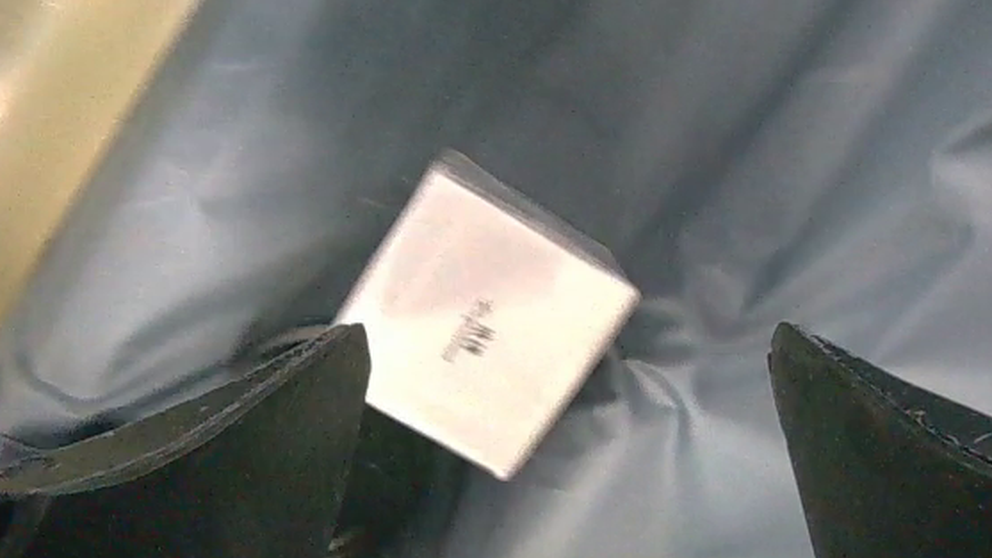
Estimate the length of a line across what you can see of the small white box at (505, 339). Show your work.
Actual size ~ 5.8 cm
Opposite edges: (374, 253), (580, 388)
Size in the image = sqrt((580 - 374)**2 + (388 - 253)**2) = 246 px
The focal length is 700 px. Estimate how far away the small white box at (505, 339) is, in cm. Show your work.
Depth = focal length * actual size / size in the image = 700 * 5.8 / 246 = 16.5 cm
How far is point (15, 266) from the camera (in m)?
0.177
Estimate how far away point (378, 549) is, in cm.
20.1
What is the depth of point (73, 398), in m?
0.186
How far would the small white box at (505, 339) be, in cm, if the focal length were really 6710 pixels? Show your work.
Depth = focal length * actual size / size in the image = 6710 * 5.8 / 246 = 158.2 cm
